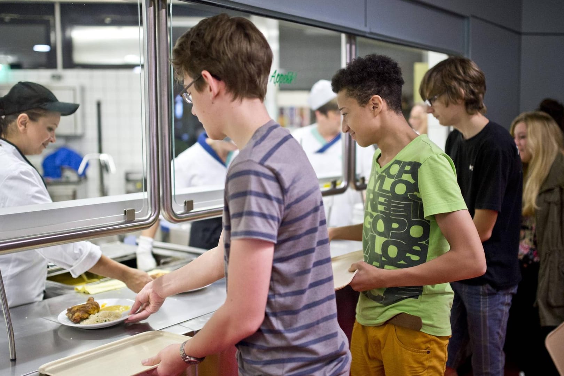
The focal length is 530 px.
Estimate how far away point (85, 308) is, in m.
1.578
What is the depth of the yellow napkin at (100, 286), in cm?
200.2
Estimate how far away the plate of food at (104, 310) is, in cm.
156.9
